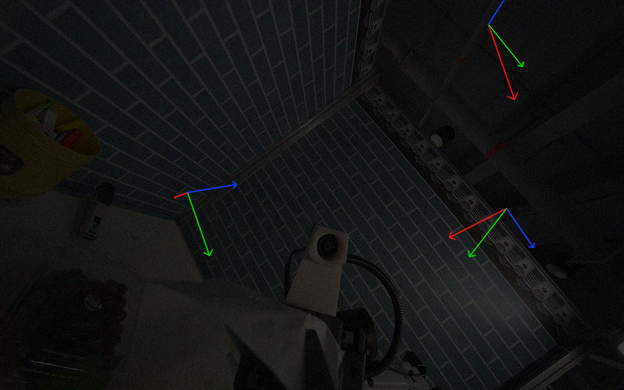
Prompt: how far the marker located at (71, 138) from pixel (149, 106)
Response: 15.9 centimetres

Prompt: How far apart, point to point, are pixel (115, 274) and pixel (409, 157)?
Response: 90.3 centimetres

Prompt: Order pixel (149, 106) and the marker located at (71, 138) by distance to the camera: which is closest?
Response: the marker located at (71, 138)

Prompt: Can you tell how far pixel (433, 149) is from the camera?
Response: 80.9 centimetres

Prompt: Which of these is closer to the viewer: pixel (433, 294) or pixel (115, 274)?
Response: pixel (115, 274)

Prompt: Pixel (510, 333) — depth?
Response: 67.6 centimetres

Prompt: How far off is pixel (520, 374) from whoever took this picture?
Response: 65.1 centimetres

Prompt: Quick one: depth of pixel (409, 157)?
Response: 82.8 centimetres

